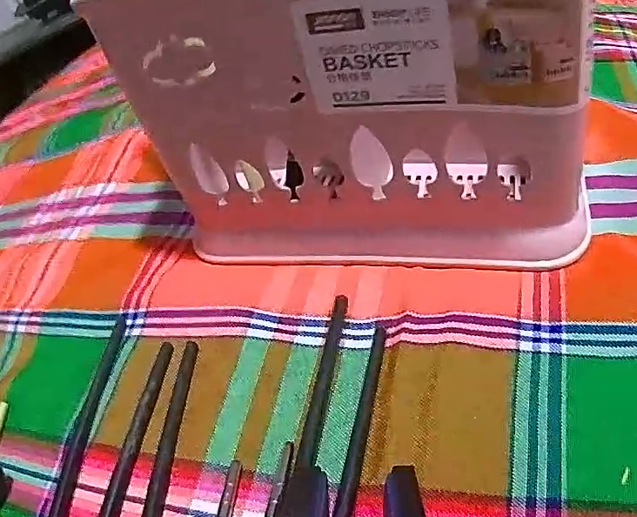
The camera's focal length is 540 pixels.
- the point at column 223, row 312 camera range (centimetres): 17.8
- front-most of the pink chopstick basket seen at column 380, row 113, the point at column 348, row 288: pink chopstick basket seen at column 380, row 113
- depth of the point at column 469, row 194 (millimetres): 156
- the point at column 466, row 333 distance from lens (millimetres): 147
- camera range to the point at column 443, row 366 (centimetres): 14.2
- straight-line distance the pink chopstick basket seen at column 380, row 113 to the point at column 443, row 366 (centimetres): 7.2
